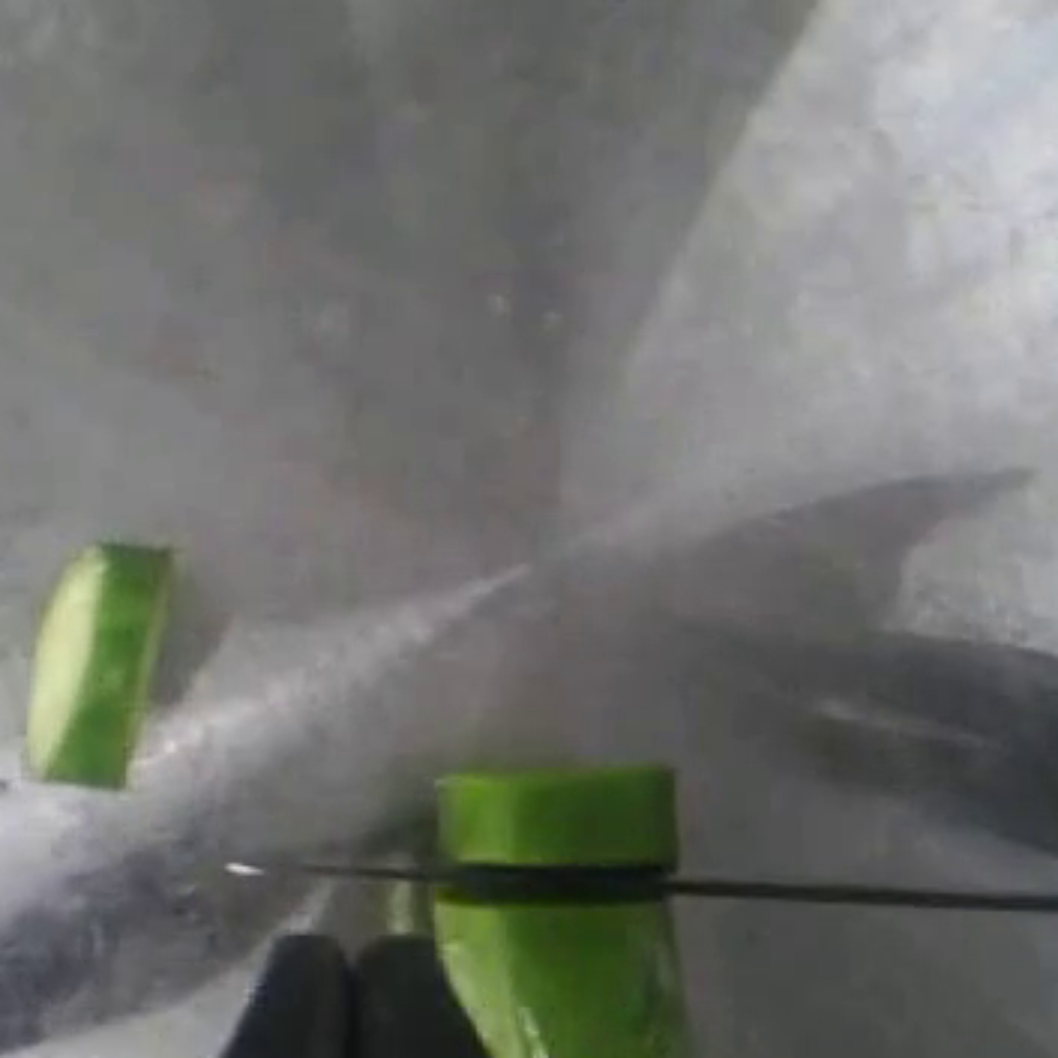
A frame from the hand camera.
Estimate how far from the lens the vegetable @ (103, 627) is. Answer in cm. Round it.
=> Roughly 14cm
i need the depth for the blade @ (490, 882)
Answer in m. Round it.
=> Roughly 0.15m
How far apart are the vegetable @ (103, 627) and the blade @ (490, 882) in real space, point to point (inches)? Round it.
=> Roughly 2in
